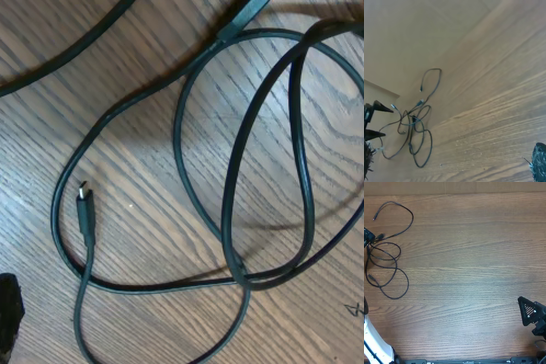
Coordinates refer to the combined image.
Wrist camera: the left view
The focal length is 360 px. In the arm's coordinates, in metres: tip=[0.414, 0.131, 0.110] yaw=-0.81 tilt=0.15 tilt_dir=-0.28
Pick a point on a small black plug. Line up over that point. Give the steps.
Small black plug: pixel (82, 197)
Going straight down, the gripper lands at: (169, 151)
Error right in the picture ≈ -0.050 m
Error up in the picture ≈ -0.025 m
Picture right, in the arm's axes = (cos(yaw), sin(yaw)) = (cos(-0.81), sin(-0.81)) = (0.689, -0.724)
Picture up, in the arm's axes = (-sin(yaw), cos(yaw)) = (0.724, 0.689)
Move = error right · picture right + error up · picture up = -0.050 · (0.689, -0.724) + (-0.025) · (0.724, 0.689) = (-0.053, 0.019) m
Goal = tip + move = (0.414, 0.131) + (-0.053, 0.019) = (0.361, 0.150) m
Distance to move = √((-0.053)² + 0.019²) = 0.056 m
Already lined up (within 0.02 m)? 0.056 ≥ 0.02, so no
